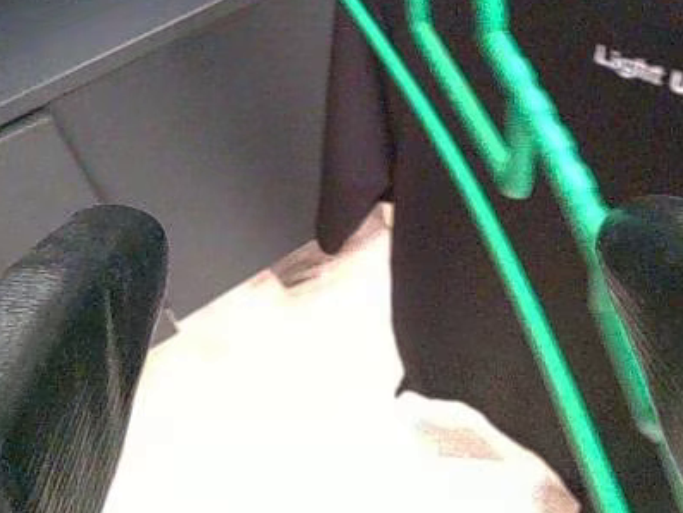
Relative to the camera, the point at column 410, row 501 sits at a depth of 86.4 cm.
A straight line from the point at column 40, row 369 to the point at column 67, row 155 would be 51.1 cm long.
Compared with the point at column 176, row 16, the point at column 322, row 486 is farther from the lens by 36.2 cm.
Of the two, the point at column 114, row 341 and the point at column 603, row 248, the farther is the point at column 603, row 248.
The point at column 40, row 369 lies at roughly 6.3 cm from the camera.
From where the picture was taken, the point at column 67, row 155 is about 53.2 cm away.
